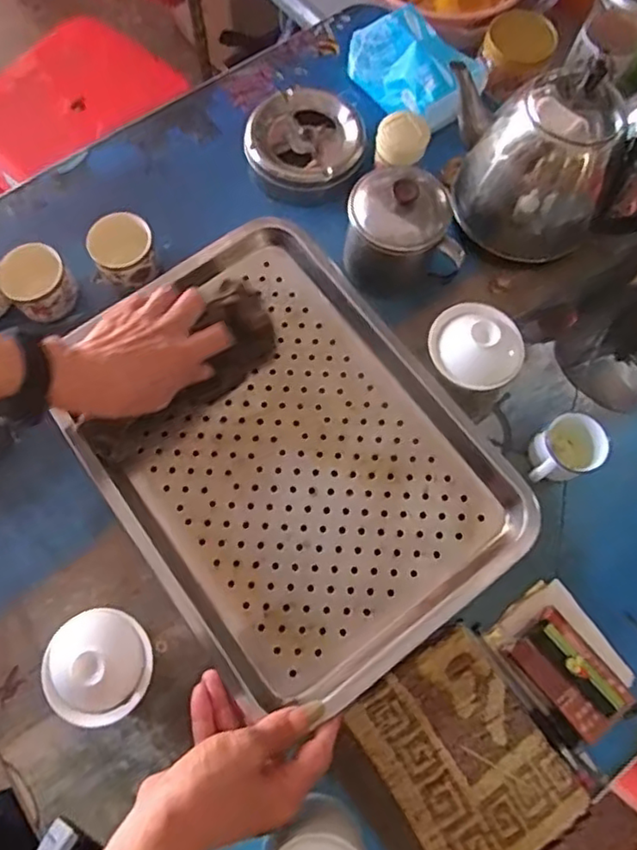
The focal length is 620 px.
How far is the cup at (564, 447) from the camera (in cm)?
54.1
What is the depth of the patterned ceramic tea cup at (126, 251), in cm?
61.0
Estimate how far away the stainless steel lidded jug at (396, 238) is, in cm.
58.4
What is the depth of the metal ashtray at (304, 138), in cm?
66.0
